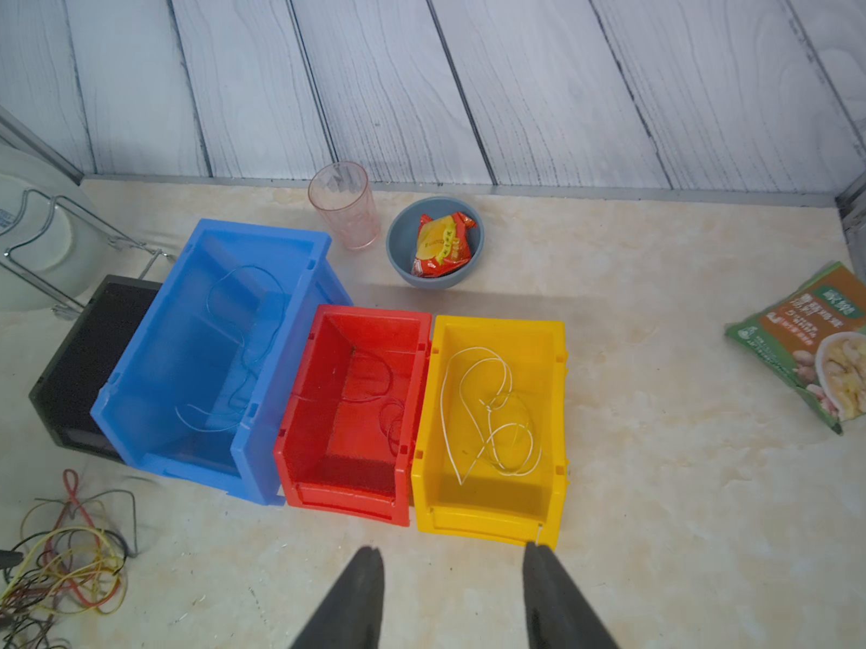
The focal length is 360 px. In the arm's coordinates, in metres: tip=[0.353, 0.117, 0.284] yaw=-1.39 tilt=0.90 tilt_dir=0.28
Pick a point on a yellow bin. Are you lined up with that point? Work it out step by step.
Yellow bin: pixel (481, 523)
Spot straight below the gripper: (491, 535)
Error right in the image ~ -0.008 m
Error up in the image ~ 0.009 m
Image right, in the arm's axes = (cos(yaw), sin(yaw)) = (cos(-1.39), sin(-1.39)) = (0.180, -0.984)
Image up, in the arm's axes = (-sin(yaw), cos(yaw)) = (0.984, 0.180)
Move = error right * image right + error up * image up = -0.008 * (0.180, -0.984) + 0.009 * (0.984, 0.180) = (0.007, 0.009) m
New position = tip + move = (0.353, 0.117) + (0.007, 0.009) = (0.360, 0.126) m
Distance to move = sqrt(0.007**2 + 0.009**2) = 0.011 m
Lined up (within 0.02 m)? 0.011 < 0.02, so yes
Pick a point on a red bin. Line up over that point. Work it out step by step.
Red bin: pixel (346, 500)
Spot straight below the gripper: (491, 535)
Error right in the image ~ -0.129 m
Error up in the image ~ 0.026 m
Image right, in the arm's axes = (cos(yaw), sin(yaw)) = (cos(-1.39), sin(-1.39)) = (0.180, -0.984)
Image up, in the arm's axes = (-sin(yaw), cos(yaw)) = (0.984, 0.180)
Move = error right * image right + error up * image up = -0.129 * (0.180, -0.984) + 0.026 * (0.984, 0.180) = (0.002, 0.132) m
New position = tip + move = (0.353, 0.117) + (0.002, 0.132) = (0.355, 0.249) m
Distance to move = sqrt(0.002**2 + 0.132**2) = 0.132 m
Lined up before the move (within 0.02 m)? 0.132 >= 0.02, so no
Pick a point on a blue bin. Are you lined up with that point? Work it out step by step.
Blue bin: pixel (189, 465)
Spot straight below the gripper: (491, 535)
Error right in the image ~ -0.281 m
Error up in the image ~ 0.052 m
Image right, in the arm's axes = (cos(yaw), sin(yaw)) = (cos(-1.39), sin(-1.39)) = (0.180, -0.984)
Image up, in the arm's axes = (-sin(yaw), cos(yaw)) = (0.984, 0.180)
Move = error right * image right + error up * image up = -0.281 * (0.180, -0.984) + 0.052 * (0.984, 0.180) = (0.001, 0.286) m
New position = tip + move = (0.353, 0.117) + (0.001, 0.286) = (0.354, 0.403) m
Distance to move = sqrt(0.001**2 + 0.286**2) = 0.286 m
Lined up (within 0.02 m)? 0.286 >= 0.02, so no
